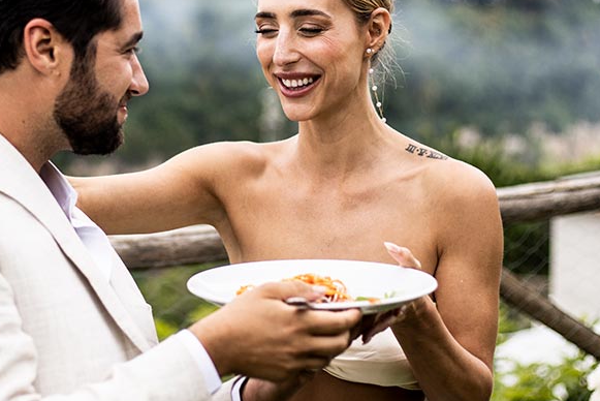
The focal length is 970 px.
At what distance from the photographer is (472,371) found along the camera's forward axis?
2114 mm

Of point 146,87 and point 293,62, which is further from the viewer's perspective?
point 293,62

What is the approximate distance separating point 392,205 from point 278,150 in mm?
441

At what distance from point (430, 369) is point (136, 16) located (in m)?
0.98

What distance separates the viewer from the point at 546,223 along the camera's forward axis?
19767mm

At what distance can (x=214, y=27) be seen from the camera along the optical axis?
69.6m

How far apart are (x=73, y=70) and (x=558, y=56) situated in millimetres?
73023

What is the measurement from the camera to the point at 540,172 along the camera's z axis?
1213 inches

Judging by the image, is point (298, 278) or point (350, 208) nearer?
point (298, 278)

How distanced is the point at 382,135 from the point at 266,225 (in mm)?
384

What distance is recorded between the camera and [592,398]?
311 centimetres

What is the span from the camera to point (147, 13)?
7259cm

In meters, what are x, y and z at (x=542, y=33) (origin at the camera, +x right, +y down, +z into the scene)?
(17.60, -12.22, 72.16)

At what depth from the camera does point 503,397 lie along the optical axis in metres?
4.55

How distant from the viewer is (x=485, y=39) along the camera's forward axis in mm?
69978

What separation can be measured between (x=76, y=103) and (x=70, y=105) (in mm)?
10

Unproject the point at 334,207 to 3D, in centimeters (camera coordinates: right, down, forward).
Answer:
(9, 2, 252)

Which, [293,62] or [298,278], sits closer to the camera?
[298,278]

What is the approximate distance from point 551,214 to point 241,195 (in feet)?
5.43

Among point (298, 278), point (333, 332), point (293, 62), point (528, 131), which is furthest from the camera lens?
point (528, 131)

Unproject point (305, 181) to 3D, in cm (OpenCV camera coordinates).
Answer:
(1, -5, 259)

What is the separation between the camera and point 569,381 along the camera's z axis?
4221 mm

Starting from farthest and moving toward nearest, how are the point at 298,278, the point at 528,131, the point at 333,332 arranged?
1. the point at 528,131
2. the point at 298,278
3. the point at 333,332
